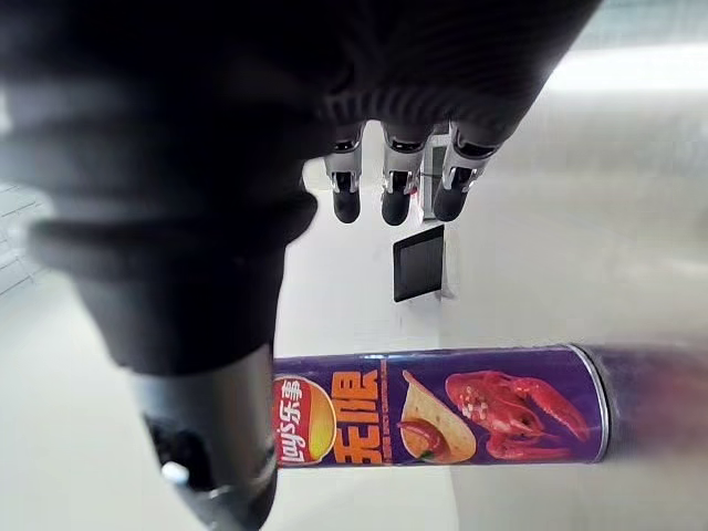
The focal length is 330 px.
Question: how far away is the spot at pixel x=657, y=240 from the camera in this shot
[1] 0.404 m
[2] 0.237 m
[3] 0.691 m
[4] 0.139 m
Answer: [4]

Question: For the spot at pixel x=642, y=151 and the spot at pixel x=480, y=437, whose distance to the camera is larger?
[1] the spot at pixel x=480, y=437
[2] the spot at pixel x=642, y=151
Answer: [1]

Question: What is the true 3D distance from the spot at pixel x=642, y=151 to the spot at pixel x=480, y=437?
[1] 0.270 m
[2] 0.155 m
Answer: [2]

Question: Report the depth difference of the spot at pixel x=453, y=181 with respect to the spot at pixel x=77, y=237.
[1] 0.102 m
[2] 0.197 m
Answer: [1]

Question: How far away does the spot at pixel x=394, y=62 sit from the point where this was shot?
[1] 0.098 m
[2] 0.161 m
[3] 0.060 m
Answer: [3]

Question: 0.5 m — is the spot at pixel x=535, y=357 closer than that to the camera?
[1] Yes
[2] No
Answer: [1]

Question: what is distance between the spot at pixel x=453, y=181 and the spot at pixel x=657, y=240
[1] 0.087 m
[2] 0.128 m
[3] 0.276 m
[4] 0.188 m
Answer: [1]

